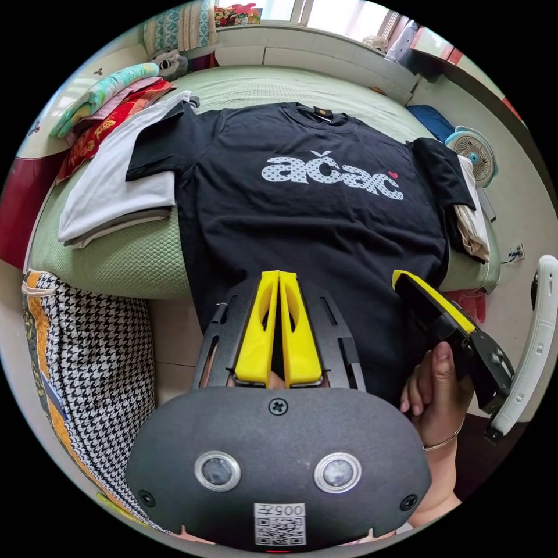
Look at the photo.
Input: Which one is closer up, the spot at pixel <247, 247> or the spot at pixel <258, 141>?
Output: spot at pixel <247, 247>
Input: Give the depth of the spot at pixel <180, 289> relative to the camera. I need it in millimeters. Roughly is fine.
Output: 217
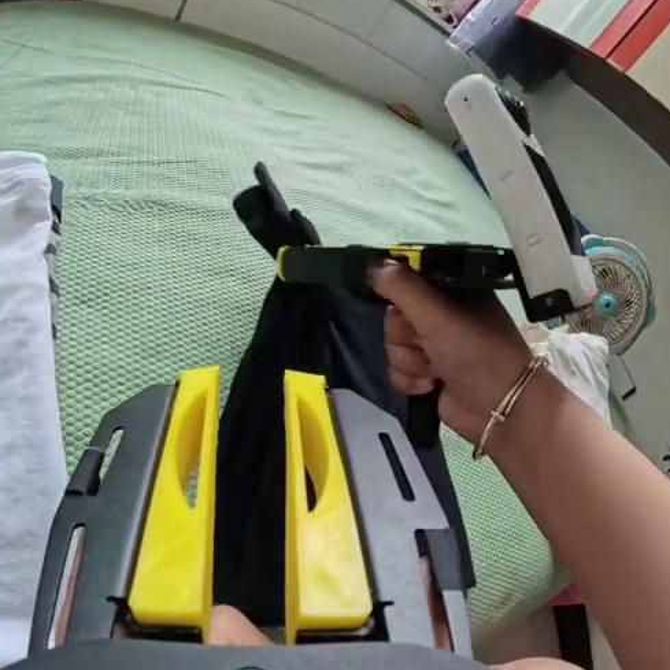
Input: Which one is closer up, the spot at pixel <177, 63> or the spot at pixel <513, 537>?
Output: spot at pixel <513, 537>
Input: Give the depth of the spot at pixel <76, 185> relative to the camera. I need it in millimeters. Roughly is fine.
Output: 318
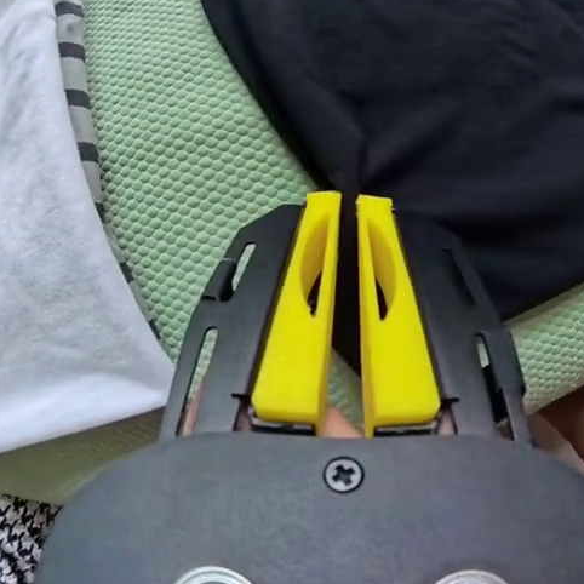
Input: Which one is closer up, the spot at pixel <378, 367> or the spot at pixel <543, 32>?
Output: spot at pixel <378, 367>
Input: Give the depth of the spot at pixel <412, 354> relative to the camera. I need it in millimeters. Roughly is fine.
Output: 75
